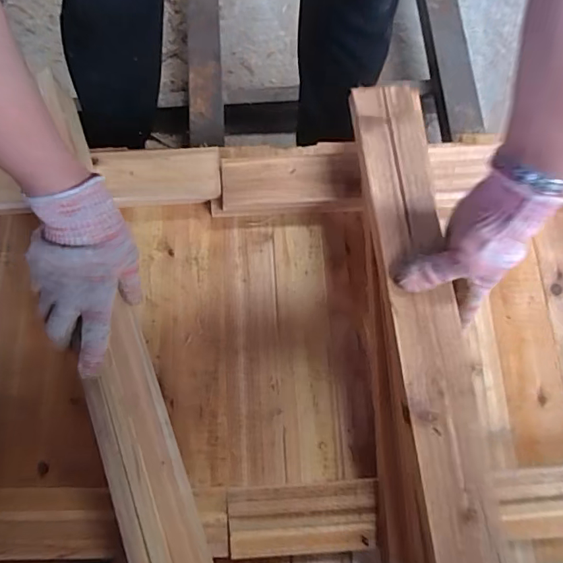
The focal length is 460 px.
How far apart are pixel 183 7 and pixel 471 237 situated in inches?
35.04

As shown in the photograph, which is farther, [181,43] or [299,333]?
[181,43]

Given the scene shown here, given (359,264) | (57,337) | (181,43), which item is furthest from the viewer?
(181,43)

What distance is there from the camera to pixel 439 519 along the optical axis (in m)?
0.40

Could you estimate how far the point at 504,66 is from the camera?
3.655 feet

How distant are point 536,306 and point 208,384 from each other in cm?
40.0

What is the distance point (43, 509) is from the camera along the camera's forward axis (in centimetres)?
41.9

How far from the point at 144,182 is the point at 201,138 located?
352mm

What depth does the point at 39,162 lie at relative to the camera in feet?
1.15

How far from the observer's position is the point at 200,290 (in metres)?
0.55

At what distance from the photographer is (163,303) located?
1.781ft

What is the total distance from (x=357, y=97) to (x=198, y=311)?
0.29 metres

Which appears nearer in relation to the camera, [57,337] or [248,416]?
[57,337]

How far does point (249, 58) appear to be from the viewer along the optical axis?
3.477ft

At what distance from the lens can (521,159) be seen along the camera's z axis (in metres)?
0.40

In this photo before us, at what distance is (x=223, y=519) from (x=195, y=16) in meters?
0.91

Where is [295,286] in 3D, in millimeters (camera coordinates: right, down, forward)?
(14, 7, 564)

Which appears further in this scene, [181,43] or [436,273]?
[181,43]

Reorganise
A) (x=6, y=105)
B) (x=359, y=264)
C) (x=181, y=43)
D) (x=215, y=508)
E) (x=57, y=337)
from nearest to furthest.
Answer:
(x=6, y=105) → (x=57, y=337) → (x=215, y=508) → (x=359, y=264) → (x=181, y=43)

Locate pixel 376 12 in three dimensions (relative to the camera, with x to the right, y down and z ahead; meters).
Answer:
(0.110, -0.323, 0.592)

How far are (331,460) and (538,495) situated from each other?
19.9 cm

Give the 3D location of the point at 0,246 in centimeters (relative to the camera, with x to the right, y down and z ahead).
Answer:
(-35.3, -4.5, 53.9)

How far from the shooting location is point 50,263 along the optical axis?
0.40 meters
